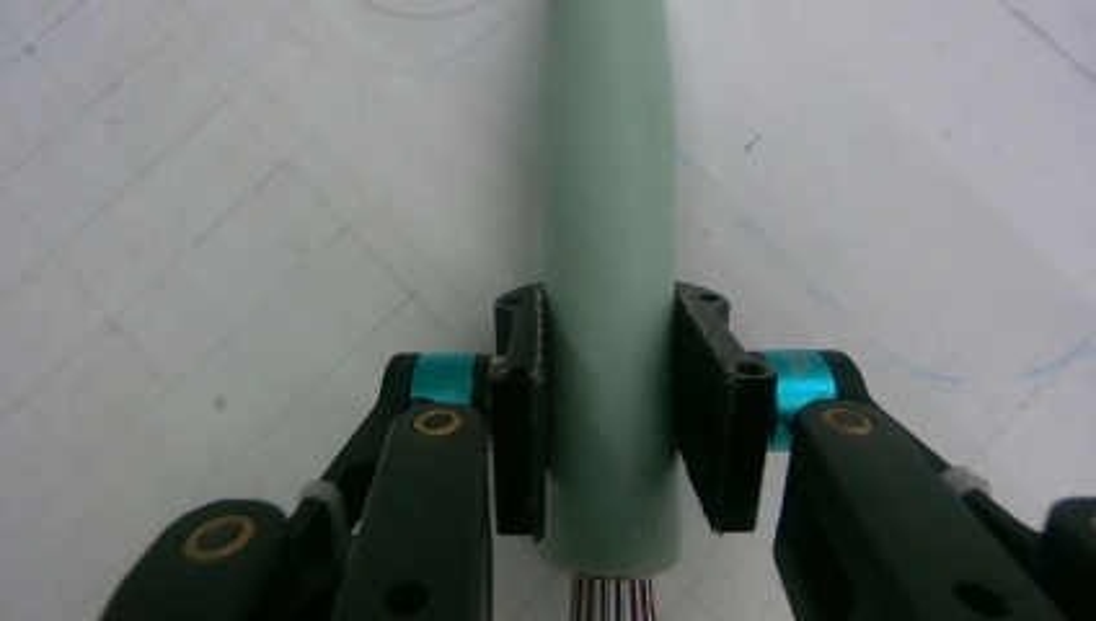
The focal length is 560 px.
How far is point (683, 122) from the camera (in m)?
0.116
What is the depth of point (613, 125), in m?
0.091
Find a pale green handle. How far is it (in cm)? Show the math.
Position in the image: (613, 523)
Edge pixels: (546, 289), (673, 287)
Size in pixels = sqrt((673 - 546)^2 + (289 - 287)^2) = 127 px
True size: about 2.1 cm
Distance = focal length * true size / size in pixels = 560 * 2.1 / 127 = 9.3 cm
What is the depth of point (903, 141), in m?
0.115
